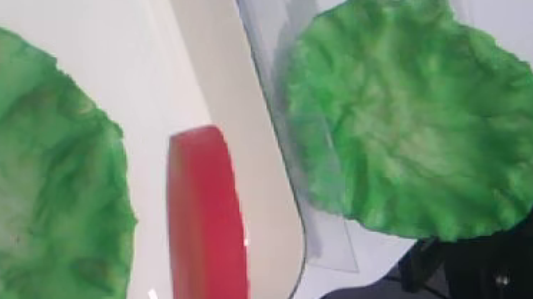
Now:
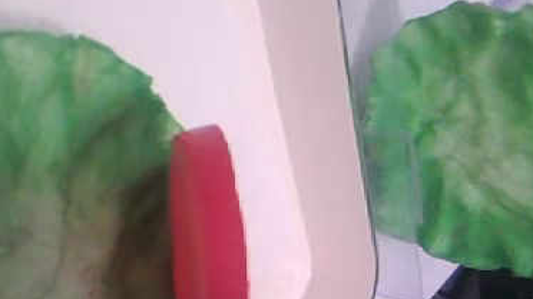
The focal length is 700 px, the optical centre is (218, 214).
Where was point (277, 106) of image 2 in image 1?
[200, 92]
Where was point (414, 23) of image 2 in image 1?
[322, 16]
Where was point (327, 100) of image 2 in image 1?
[240, 84]
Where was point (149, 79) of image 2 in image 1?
[54, 59]
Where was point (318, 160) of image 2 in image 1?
[241, 139]
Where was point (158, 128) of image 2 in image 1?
[71, 102]
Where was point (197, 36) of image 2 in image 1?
[115, 31]
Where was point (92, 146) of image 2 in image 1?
[9, 116]
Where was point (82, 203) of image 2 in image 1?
[4, 163]
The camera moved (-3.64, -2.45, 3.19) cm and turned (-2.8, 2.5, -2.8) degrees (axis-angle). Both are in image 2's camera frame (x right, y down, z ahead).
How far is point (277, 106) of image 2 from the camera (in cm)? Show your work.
Same point in image 1: (200, 92)
Lens distortion: small
Corrected for the turn = (200, 92) rotated by (2.8, -2.5, 2.8) degrees = (176, 55)
Shift in x = 176 - 277 = -101 px
Pixels from centre = 176 - 218 = -42 px
Depth = (focal length * move right - pixels from centre * move ahead) / shift = (700 * (-3.64) - (-42) * 3.19) / (-101) = (-2548 - (-133.98)) / (-101) = -2414.02 / (-101) = 23.9 cm
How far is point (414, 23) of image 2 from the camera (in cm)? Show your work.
Same point in image 1: (322, 16)
Lens distortion: small
Corrected for the turn = (322, 16) rotated by (2.8, -2.5, 2.8) degrees = (303, -16)
Shift in x = 303 - 414 = -111 px
Pixels from centre = 303 - 218 = 85 px
Depth = (focal length * move right - pixels from centre * move ahead) / shift = (700 * (-3.64) - 85 * 3.19) / (-111) = (-2548 - 271.15) / (-111) = -2819.15 / (-111) = 25.4 cm
